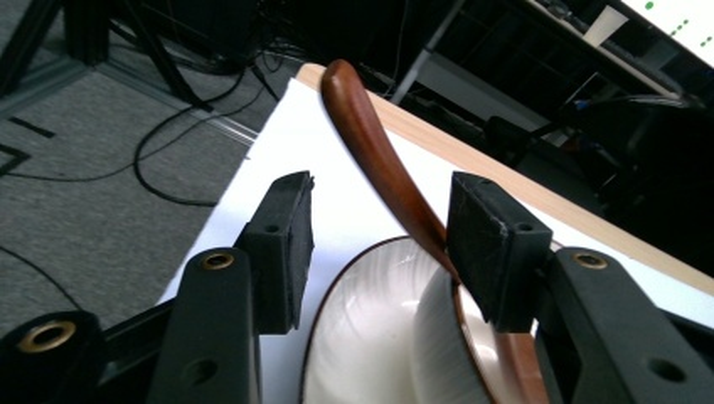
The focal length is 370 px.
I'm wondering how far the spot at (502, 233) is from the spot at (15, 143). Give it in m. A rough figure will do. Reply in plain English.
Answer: Close to 1.16 m.
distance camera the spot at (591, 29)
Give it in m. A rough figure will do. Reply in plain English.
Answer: About 1.15 m from the camera.
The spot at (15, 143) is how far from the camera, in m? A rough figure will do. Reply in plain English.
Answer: Looks like 0.87 m.
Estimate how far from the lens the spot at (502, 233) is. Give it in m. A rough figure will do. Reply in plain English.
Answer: About 0.08 m.
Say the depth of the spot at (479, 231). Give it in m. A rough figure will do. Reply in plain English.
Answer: 0.09 m from the camera.
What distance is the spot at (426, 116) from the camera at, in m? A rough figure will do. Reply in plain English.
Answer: Depth: 2.00 m.
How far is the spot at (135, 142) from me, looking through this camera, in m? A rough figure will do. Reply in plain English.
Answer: Its depth is about 1.04 m.
